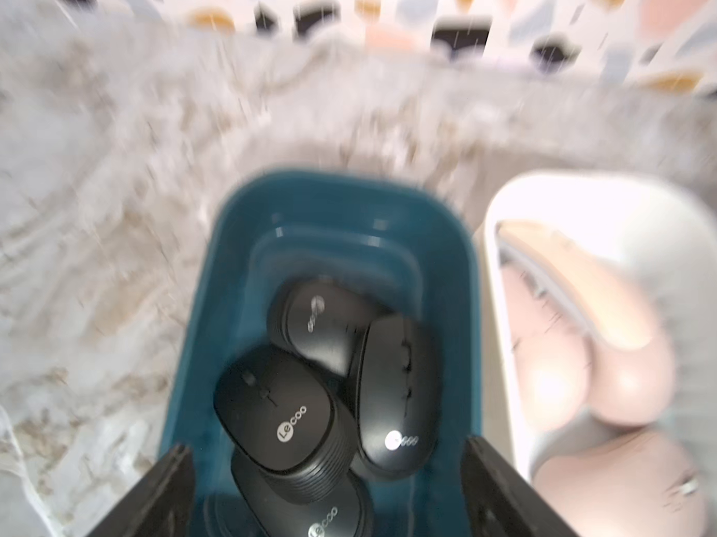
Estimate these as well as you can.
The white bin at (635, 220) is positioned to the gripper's right.
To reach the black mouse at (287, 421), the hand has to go left.
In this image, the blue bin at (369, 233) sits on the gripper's right.
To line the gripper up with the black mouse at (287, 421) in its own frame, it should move 1.8 cm left and 7.2 cm down.
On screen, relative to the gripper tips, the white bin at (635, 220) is higher.
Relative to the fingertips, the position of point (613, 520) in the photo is lower.
